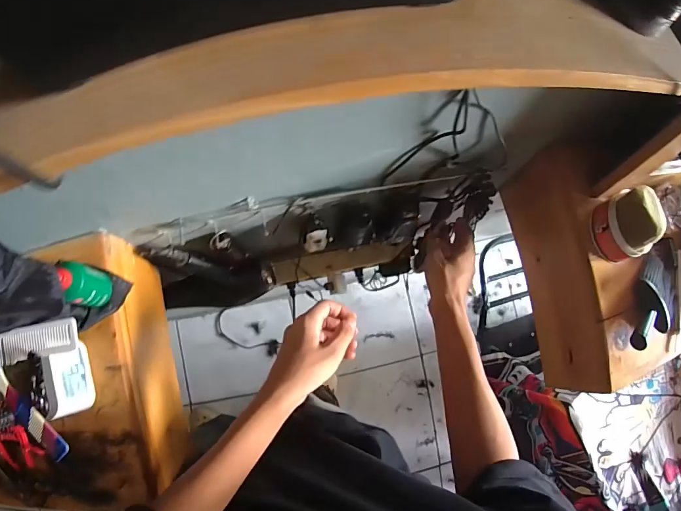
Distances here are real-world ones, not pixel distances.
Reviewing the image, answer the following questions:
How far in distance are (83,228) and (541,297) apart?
673mm

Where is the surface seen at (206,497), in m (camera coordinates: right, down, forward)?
(-0.113, 0.223, 0.308)

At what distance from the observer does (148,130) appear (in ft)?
0.399

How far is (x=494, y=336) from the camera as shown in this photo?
121.4 centimetres

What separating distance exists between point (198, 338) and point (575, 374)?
1.135 meters

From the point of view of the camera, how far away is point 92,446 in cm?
35.9

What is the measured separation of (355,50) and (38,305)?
334 millimetres

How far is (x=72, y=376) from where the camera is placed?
0.336 m

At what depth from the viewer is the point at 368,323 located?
133.3 cm

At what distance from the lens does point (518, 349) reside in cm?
114.0

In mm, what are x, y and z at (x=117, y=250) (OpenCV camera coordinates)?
(-274, -9, 446)

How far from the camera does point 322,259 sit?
742 mm

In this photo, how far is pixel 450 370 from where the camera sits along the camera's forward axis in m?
0.440

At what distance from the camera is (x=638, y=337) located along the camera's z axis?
1.387 ft

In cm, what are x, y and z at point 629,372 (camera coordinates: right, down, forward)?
(42.8, 15.2, 45.1)
